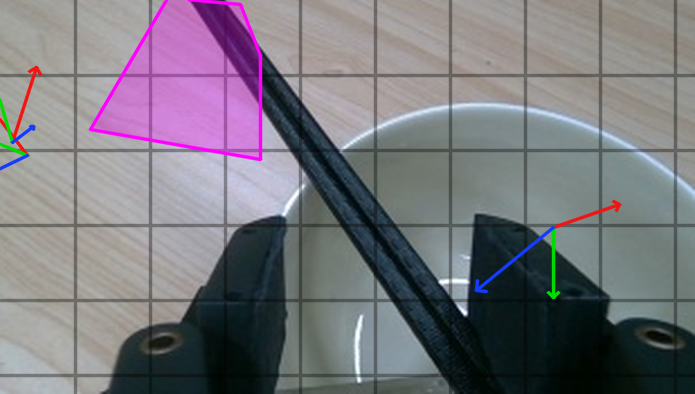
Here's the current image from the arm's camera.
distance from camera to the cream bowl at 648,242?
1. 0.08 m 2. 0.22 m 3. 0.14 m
3.
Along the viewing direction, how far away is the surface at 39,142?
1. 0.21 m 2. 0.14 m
1.
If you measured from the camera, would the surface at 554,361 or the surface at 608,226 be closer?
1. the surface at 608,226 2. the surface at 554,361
2.
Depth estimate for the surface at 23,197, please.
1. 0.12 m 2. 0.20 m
2.
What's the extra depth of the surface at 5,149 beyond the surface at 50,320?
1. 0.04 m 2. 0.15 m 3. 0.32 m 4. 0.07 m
1.
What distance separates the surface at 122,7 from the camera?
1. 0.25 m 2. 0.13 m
1.
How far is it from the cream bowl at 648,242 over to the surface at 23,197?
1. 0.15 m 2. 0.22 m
2.
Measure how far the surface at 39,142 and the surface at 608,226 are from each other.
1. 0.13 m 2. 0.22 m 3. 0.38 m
2.
